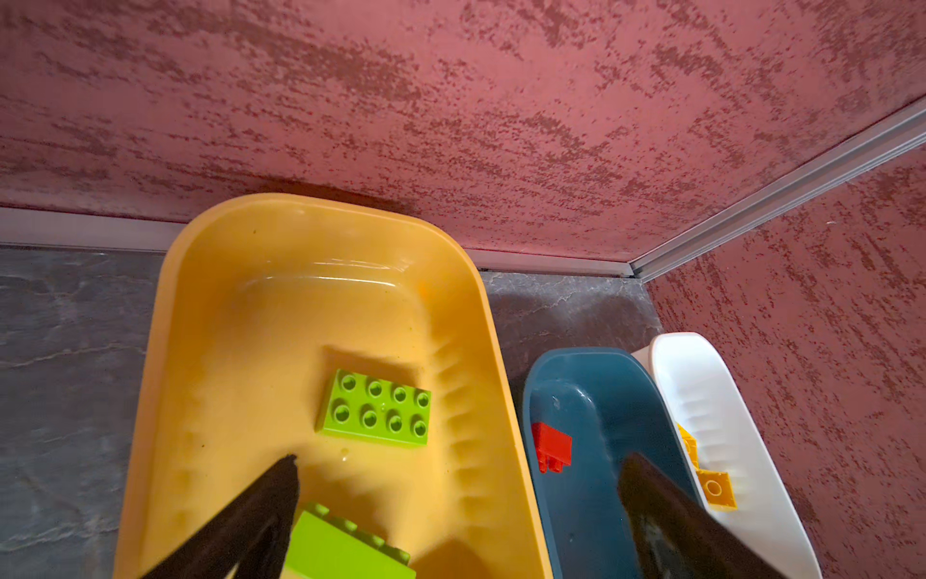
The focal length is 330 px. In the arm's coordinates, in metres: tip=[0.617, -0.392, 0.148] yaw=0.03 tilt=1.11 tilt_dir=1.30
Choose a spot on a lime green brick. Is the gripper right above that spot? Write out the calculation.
Lime green brick: pixel (377, 411)
Where the gripper would land: (342, 492)
Offset right in the picture ≈ 0.008 m
Offset up in the picture ≈ 0.038 m
Picture right, in the arm's axes = (cos(yaw), sin(yaw)) = (cos(0.03), sin(0.03)) = (1.000, 0.030)
Picture up, in the arm's axes = (-sin(yaw), cos(yaw)) = (-0.030, 1.000)
Move = offset right × picture right + offset up × picture up = 0.008 × (1.000, 0.030) + 0.038 × (-0.030, 1.000) = (0.007, 0.038) m
Goal = tip + move = (0.617, -0.392) + (0.007, 0.038) = (0.624, -0.354) m
Length of the move = √(0.007² + 0.038²) = 0.039 m
Lined up (within 0.02 m)? 0.039 ≥ 0.02, so no
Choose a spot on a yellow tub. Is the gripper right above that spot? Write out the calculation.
Yellow tub: pixel (300, 288)
Where the gripper would land: (342, 492)
Offset right in the picture ≈ -0.049 m
Offset up in the picture ≈ 0.107 m
Picture right, in the arm's axes = (cos(yaw), sin(yaw)) = (cos(0.03), sin(0.03)) = (1.000, 0.030)
Picture up, in the arm's axes = (-sin(yaw), cos(yaw)) = (-0.030, 1.000)
Move = offset right × picture right + offset up × picture up = -0.049 × (1.000, 0.030) + 0.107 × (-0.030, 1.000) = (-0.052, 0.106) m
Goal = tip + move = (0.617, -0.392) + (-0.052, 0.106) = (0.565, -0.286) m
Length of the move = √((-0.052)² + 0.106²) = 0.118 m
Lined up (within 0.02 m)? 0.118 ≥ 0.02, so no
